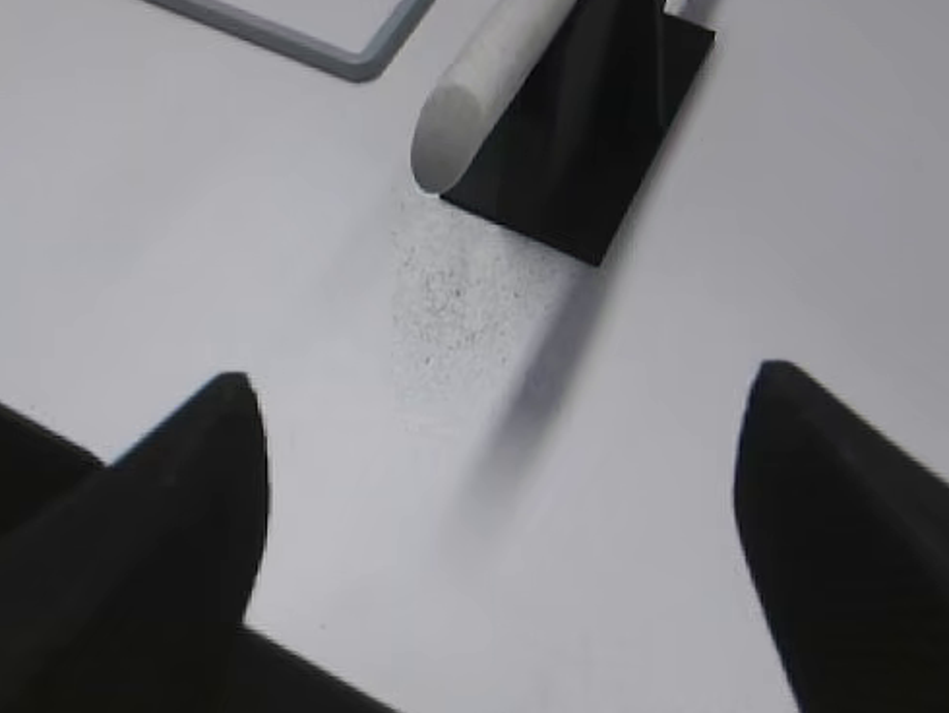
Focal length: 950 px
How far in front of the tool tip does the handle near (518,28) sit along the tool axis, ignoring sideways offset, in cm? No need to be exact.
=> 18
